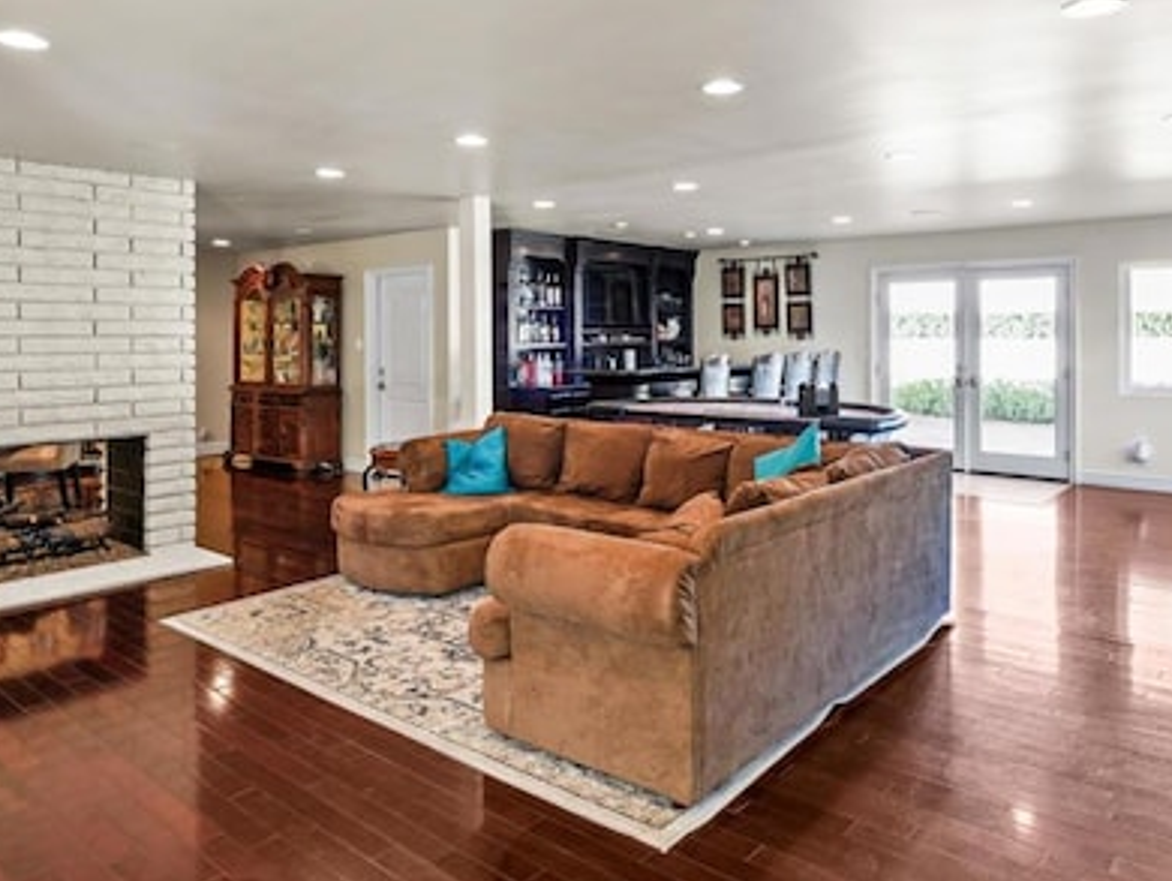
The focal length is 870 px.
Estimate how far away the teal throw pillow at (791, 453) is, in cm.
417.2
